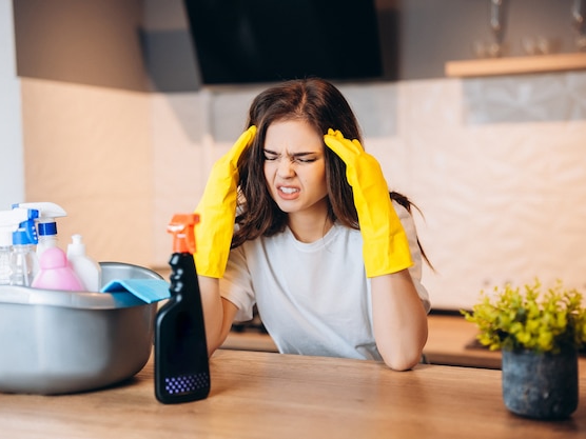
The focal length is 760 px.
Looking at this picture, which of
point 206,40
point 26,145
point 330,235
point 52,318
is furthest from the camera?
point 206,40

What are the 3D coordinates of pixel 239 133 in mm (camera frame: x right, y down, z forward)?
(-211, -342, 3021)

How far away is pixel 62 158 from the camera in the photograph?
2600mm

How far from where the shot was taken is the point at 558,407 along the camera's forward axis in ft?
3.52

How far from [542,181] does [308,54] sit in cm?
95

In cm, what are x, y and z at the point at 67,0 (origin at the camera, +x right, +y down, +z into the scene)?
(-78, -76, 264)

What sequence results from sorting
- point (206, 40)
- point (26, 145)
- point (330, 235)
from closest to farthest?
point (330, 235) → point (26, 145) → point (206, 40)

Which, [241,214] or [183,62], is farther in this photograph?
[183,62]

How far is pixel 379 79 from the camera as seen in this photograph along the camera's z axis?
9.14 ft

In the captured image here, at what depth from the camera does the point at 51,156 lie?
99.8 inches

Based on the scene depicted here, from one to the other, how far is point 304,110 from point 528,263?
132 cm

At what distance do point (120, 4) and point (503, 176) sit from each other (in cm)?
160

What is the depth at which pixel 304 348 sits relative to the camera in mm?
1746

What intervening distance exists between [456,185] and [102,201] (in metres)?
1.30

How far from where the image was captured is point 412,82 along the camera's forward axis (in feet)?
9.10

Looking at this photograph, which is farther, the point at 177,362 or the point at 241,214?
the point at 241,214

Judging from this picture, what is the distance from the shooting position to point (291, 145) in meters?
1.63

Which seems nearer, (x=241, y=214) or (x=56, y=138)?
(x=241, y=214)

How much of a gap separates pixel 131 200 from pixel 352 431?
213 cm

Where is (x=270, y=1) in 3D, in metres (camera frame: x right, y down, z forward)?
(-0.08, -0.78, 2.74)

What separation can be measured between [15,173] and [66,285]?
50.5 inches

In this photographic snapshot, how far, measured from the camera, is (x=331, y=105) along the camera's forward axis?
66.0 inches

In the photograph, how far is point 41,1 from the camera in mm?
2494
